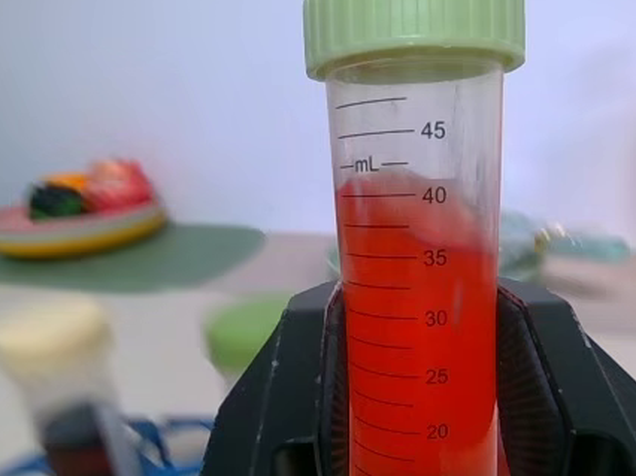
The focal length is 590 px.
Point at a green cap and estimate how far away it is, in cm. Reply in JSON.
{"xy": [418, 2], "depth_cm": 7.1}
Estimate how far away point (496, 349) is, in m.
0.10
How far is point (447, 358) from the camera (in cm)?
8.8
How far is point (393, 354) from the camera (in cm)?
8.8
